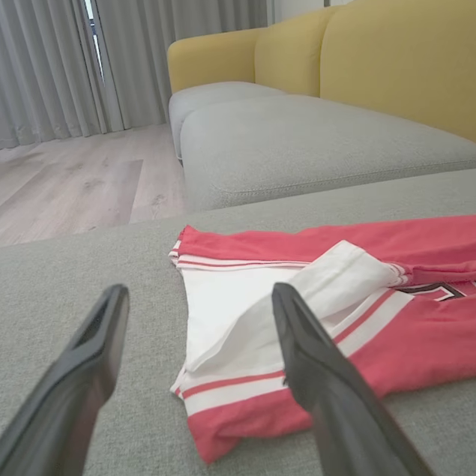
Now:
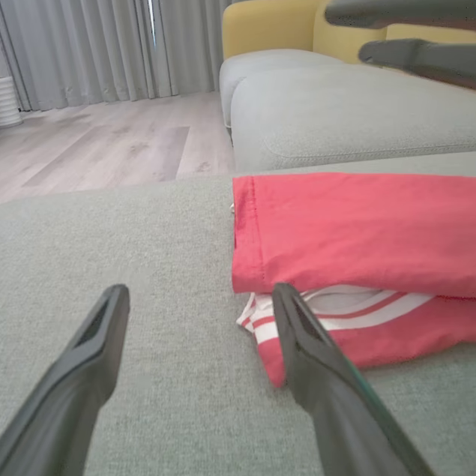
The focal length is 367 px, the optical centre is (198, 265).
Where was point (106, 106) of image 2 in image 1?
[58, 143]
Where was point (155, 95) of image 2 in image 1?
[108, 130]
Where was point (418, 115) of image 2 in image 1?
[351, 143]
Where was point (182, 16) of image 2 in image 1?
[128, 53]
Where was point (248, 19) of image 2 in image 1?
[192, 54]
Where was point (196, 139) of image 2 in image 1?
[149, 171]
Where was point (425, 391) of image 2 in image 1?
hidden
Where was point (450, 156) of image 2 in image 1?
[380, 186]
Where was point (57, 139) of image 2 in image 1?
[8, 180]
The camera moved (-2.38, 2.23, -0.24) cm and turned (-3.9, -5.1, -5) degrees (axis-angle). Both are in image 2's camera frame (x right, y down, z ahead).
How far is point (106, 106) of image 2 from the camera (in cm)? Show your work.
In image 1: (58, 143)
Lens distortion: small
With the camera's turn undone = (58, 143) rotated by (3.9, 5.1, 5) degrees = (103, 108)
Shift in x = 103 - 106 = -3 px, too small to triangulate
Depth ≈ 326.2 cm
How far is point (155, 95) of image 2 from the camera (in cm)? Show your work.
In image 1: (108, 130)
Lens distortion: small
With the camera's turn undone = (108, 130) rotated by (3.9, 5.1, 5) degrees = (153, 97)
Shift in x = 153 - 155 = -2 px, too small to triangulate
Depth ≈ 343.5 cm
